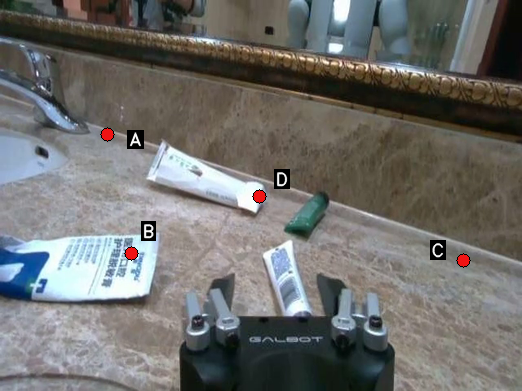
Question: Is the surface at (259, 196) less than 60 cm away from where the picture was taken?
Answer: Yes

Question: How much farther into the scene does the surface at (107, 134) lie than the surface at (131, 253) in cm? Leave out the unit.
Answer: 36.9

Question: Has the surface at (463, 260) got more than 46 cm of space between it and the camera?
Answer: No

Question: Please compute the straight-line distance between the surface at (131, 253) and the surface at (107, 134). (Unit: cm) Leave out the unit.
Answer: 46.3

